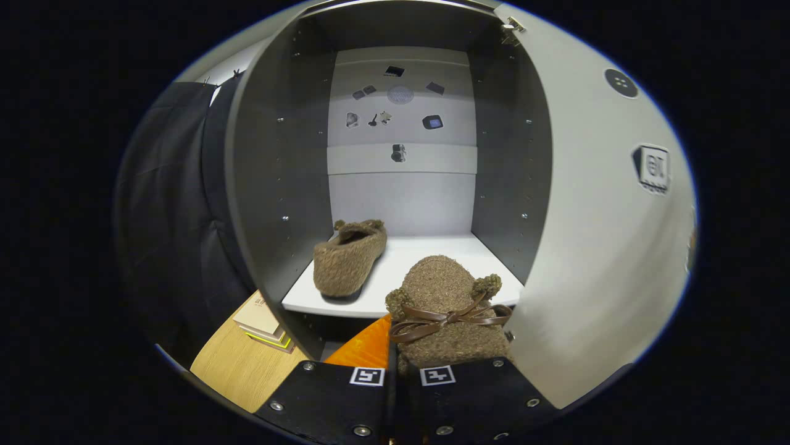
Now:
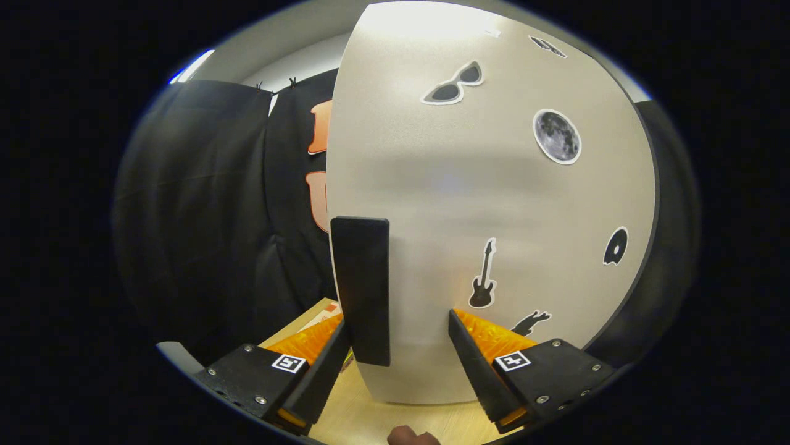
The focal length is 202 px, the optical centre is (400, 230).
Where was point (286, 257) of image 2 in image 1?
[227, 243]
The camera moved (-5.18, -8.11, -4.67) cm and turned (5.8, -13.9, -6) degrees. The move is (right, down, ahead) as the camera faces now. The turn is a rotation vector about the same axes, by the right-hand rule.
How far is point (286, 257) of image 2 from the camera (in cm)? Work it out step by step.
In image 1: (227, 243)
Lens distortion: too large to triangulate
Estimated depth: about 89.9 cm
